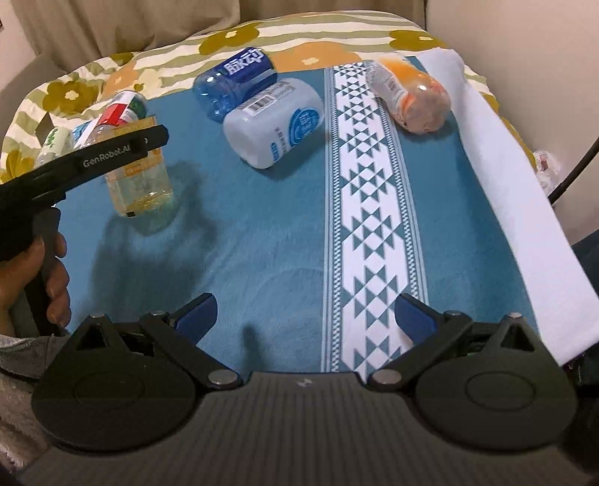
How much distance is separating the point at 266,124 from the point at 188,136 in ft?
0.485

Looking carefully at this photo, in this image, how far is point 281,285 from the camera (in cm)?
19.4

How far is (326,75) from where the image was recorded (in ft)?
1.092

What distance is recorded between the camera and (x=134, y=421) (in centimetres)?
3.7

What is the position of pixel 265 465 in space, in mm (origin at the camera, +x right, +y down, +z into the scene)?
(-6, 38, 33)

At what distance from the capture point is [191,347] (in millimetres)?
69

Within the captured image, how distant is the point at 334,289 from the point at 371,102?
0.709 ft

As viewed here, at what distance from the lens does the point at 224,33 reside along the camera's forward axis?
0.894 meters

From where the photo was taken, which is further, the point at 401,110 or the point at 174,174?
the point at 174,174

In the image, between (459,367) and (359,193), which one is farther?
(359,193)

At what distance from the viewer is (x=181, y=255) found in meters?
0.219

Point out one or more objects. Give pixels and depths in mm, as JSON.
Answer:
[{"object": "blue cloth", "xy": [262, 243], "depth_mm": 214}]

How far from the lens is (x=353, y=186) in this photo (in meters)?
0.228

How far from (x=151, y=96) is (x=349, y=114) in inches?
33.34

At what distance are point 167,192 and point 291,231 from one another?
0.112m

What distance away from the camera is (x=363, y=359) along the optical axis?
0.519 feet

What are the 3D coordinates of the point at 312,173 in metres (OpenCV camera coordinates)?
(0.008, -0.053, 0.243)
